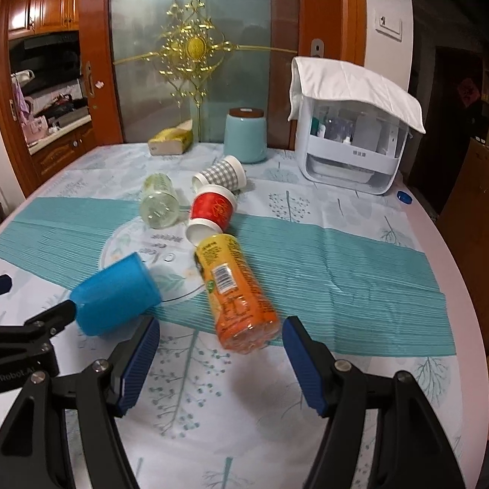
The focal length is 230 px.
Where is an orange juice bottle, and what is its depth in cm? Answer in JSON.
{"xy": [246, 318], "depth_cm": 19.6}
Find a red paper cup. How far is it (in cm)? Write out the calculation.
Location: (214, 204)
Edge pixels: (196, 245), (222, 186)
Apparent span = √((222 − 196)² + (245 − 186)²) = 64 px
Actual span ≈ 9.6 cm
Distance from the camera = focal length × actual span ÷ apparent span = 230 × 9.6 ÷ 64 = 34.5 cm
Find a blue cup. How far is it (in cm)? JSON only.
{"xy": [122, 291], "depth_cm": 22.7}
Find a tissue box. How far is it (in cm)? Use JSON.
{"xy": [173, 140], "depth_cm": 56.3}
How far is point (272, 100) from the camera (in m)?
0.57
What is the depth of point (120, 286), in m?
0.23
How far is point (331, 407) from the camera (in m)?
0.06
